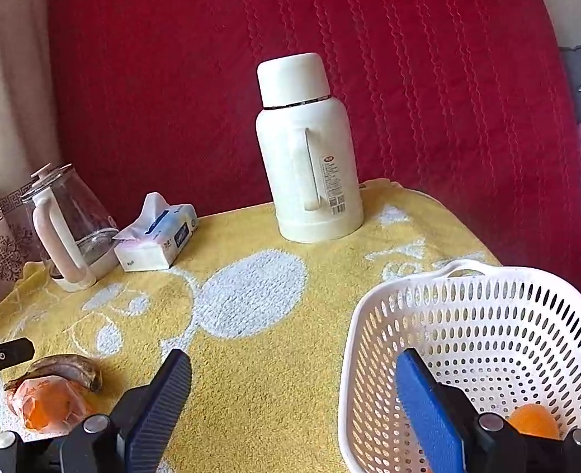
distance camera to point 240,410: 9.6 inches.
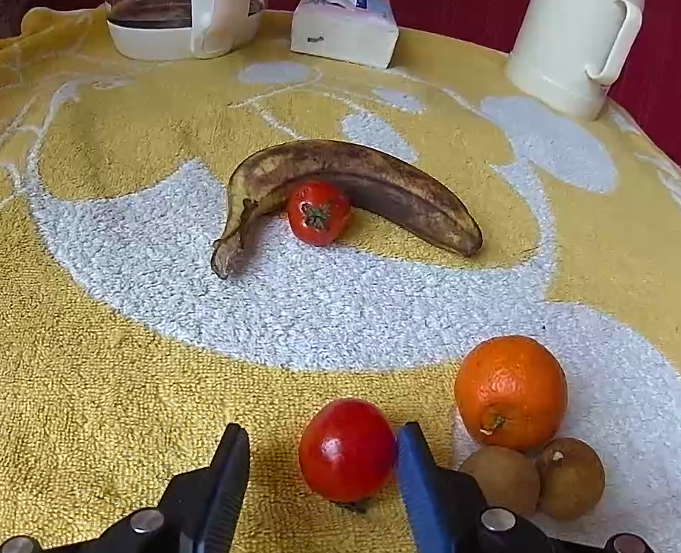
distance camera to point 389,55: 14.5 inches.
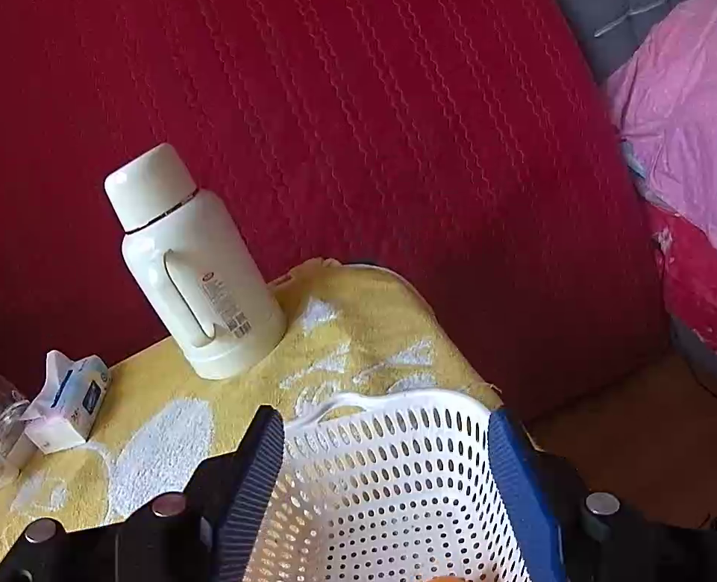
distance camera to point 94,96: 34.0 inches.
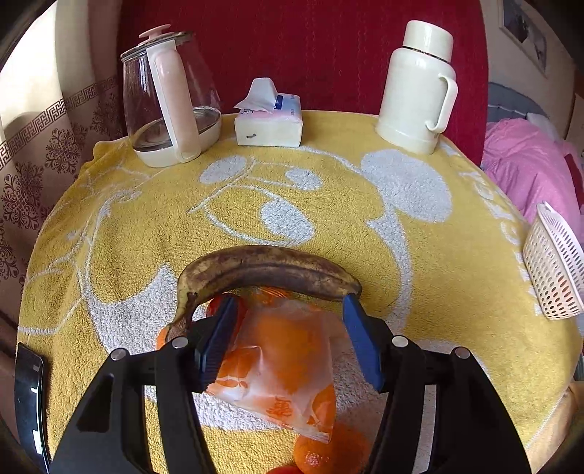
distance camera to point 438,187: 10.0 inches.
